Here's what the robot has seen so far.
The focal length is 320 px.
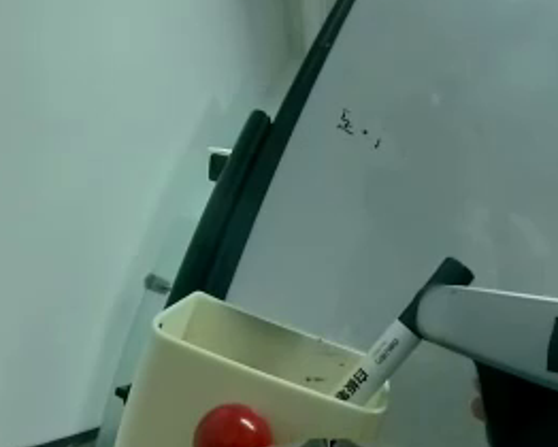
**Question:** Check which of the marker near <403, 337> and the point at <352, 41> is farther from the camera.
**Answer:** the point at <352, 41>

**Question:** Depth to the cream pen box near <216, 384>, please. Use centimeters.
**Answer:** roughly 12.2 cm

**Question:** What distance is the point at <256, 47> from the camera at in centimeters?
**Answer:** roughly 221.3 cm

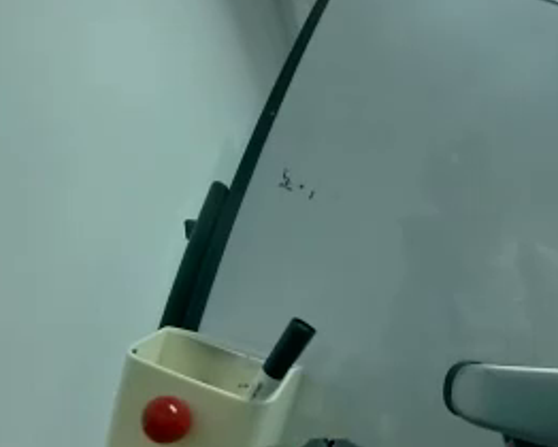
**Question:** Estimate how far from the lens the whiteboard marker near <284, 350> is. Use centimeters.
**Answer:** roughly 18.9 cm

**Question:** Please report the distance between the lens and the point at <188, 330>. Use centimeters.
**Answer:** roughly 31.9 cm

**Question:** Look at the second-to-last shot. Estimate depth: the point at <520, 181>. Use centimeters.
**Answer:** roughly 26.5 cm

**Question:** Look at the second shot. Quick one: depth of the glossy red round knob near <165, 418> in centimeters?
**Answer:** roughly 17.5 cm

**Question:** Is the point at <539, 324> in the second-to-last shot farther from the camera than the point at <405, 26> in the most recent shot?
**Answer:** no

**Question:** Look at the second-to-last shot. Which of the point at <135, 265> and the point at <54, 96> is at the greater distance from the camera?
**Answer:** the point at <135, 265>

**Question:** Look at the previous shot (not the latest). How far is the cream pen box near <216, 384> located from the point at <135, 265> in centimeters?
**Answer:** roughly 175.4 cm

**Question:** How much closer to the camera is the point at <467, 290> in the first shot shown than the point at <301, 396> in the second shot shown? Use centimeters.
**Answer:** 16.0 cm

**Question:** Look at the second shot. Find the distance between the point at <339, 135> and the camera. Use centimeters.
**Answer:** roughly 38.6 cm

